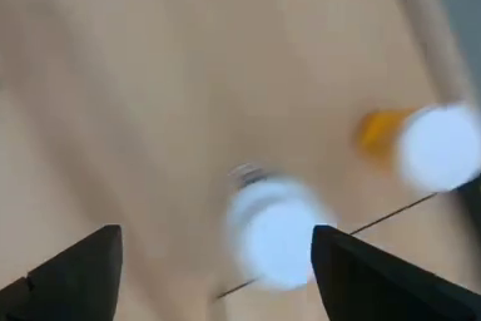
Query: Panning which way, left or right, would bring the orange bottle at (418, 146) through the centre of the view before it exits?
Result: right
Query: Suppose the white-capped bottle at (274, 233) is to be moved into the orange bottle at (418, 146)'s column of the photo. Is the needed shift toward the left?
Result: no
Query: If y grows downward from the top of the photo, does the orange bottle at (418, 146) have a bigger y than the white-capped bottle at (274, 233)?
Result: no
